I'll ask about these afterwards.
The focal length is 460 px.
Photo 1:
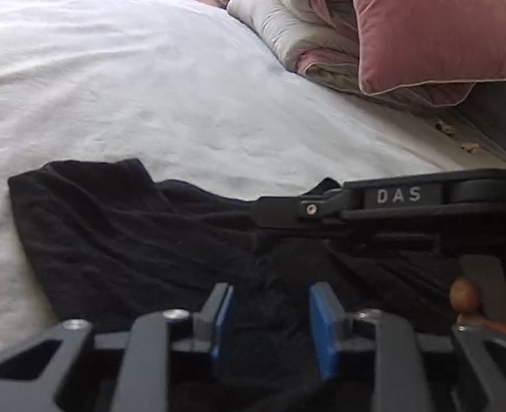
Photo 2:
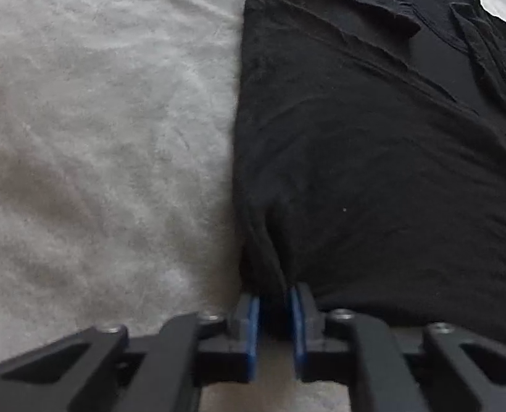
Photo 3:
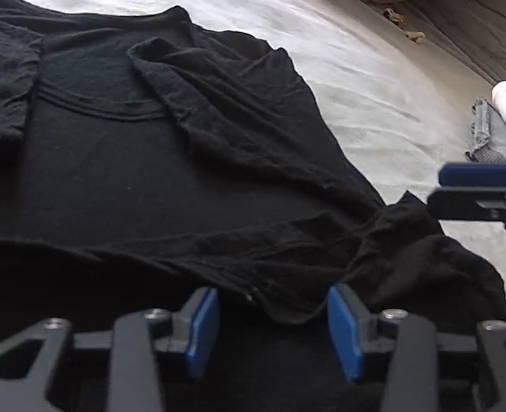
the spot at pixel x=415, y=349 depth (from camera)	86 millimetres
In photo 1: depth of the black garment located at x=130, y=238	232 millimetres
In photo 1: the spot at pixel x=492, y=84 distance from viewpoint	1014 millimetres
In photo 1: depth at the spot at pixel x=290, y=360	204 millimetres
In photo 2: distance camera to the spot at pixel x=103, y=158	155 millimetres
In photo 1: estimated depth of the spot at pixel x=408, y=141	741 millimetres
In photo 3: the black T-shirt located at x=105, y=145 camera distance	215 millimetres
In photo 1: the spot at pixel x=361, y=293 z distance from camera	286 millimetres
